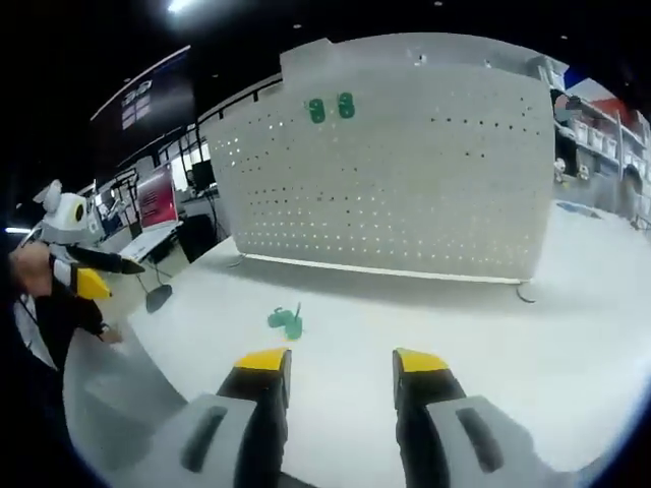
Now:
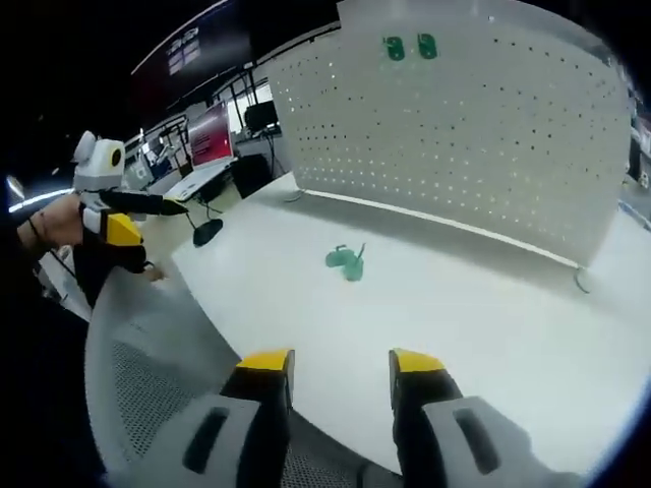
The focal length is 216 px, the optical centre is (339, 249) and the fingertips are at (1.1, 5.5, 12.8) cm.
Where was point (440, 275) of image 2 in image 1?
[377, 322]
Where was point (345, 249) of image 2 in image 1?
[283, 311]
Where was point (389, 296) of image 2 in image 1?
[328, 349]
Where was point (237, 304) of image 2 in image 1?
[193, 365]
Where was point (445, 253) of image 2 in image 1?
[380, 301]
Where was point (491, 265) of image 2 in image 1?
[429, 303]
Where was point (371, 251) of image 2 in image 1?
[308, 309]
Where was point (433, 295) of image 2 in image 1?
[371, 341]
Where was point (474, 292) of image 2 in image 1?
[413, 331]
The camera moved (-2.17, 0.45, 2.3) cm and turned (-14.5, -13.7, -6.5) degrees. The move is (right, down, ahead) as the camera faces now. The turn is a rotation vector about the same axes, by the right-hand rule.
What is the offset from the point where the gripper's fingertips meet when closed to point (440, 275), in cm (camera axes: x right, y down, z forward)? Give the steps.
In image 1: (377, 322)
Lens distortion: too large to triangulate
Depth by eye ≈ 28.4 cm
Right of the camera ≈ 14.6 cm
Down from the camera ≈ 3.6 cm
From the fingertips = (right, down, depth) − fingertips = (14.6, 3.6, 28.4) − (1.1, 5.5, 12.8) = (13.5, -1.9, 15.6) cm
Would closing now pinch that exact spot? no
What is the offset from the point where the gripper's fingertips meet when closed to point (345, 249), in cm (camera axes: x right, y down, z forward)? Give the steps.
In image 1: (283, 311)
Lens distortion: too large to triangulate
Depth by eye ≈ 36.4 cm
Right of the camera = (x − centre x) × depth ÷ focal length = (345 − 339) × 36.4 ÷ 216 = 1.0 cm
Down from the camera = (y − centre y) × depth ÷ focal length = (249 − 249) × 36.4 ÷ 216 = 0.0 cm
From the fingertips = (right, down, depth) − fingertips = (1.0, 0.0, 36.4) − (1.1, 5.5, 12.8) = (-0.1, -5.5, 23.6) cm
Would closing now pinch that exact spot? no
